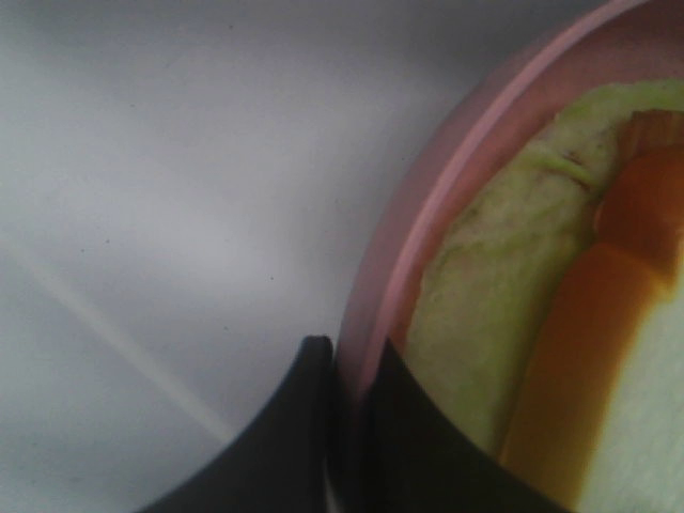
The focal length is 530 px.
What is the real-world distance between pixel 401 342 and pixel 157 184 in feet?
0.43

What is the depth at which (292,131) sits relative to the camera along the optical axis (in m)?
0.22

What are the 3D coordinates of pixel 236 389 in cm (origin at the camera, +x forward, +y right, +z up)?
(23.4, -4.6, -6.7)

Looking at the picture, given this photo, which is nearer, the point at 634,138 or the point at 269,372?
the point at 634,138

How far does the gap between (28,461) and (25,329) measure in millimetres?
53

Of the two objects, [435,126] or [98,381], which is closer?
[98,381]

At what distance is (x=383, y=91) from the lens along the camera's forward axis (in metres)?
0.23

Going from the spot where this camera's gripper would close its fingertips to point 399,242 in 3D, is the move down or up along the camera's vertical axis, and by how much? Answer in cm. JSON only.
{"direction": "up", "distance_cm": 3.0}

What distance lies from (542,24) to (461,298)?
0.618 ft

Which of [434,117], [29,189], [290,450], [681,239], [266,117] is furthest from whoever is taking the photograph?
[434,117]

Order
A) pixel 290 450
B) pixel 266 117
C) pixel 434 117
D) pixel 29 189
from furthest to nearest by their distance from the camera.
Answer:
pixel 434 117
pixel 266 117
pixel 29 189
pixel 290 450

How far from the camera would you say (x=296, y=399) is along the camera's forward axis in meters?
0.09

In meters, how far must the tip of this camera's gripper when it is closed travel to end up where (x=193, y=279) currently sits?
0.12

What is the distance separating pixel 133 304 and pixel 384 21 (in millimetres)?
155

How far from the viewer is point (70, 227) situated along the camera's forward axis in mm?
200

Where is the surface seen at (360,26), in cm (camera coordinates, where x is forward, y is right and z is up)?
(22.4, 0.8, 8.8)

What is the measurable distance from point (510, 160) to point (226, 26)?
134mm

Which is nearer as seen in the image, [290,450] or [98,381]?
[290,450]

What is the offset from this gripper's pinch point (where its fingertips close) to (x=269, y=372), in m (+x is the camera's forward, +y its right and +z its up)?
(0.118, -0.033, -0.030)

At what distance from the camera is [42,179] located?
194 mm

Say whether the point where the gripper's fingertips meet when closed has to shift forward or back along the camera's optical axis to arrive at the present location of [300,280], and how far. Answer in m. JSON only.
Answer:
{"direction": "forward", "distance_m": 0.115}

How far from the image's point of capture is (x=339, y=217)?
9.32 inches

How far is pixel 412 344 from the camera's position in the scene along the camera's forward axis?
0.12 meters

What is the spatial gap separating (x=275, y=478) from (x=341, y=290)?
0.583ft

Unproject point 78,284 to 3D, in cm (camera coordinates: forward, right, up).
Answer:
(20.4, -10.0, -1.9)

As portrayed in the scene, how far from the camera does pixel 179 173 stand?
0.21 meters

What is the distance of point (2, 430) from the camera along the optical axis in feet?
0.67
